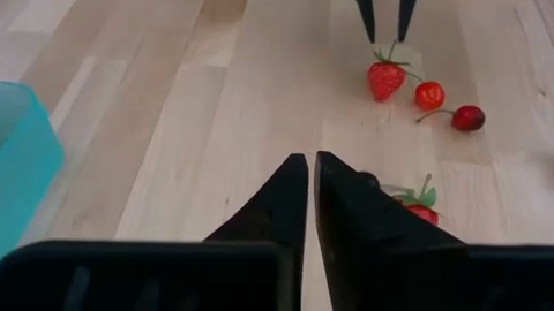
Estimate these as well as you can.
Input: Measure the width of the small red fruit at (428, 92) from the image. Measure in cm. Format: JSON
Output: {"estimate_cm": 2.5}
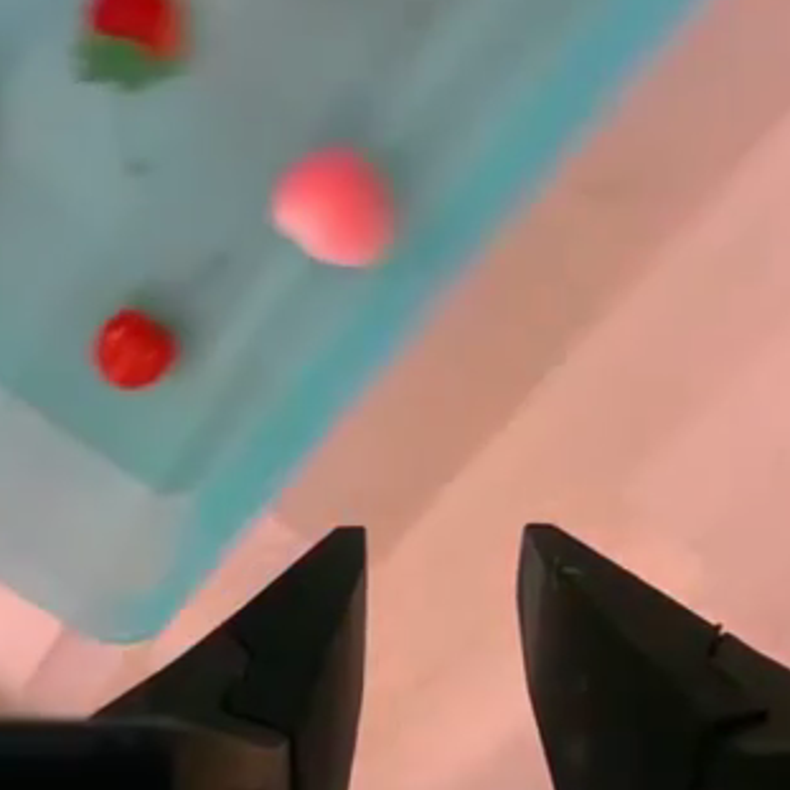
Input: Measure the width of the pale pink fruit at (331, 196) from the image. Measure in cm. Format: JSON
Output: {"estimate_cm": 3.5}
